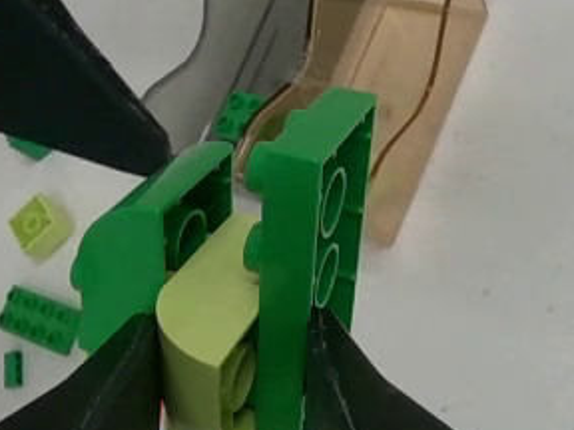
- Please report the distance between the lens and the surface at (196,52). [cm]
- 49.1 cm or so.
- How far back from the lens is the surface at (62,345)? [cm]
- The camera is 50.1 cm from the surface at (62,345).
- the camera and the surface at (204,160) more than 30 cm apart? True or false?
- False.
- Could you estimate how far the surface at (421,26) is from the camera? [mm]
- 476 mm, roughly.
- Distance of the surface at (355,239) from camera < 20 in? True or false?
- True.
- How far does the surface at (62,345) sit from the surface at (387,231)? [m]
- Just about 0.222 m.
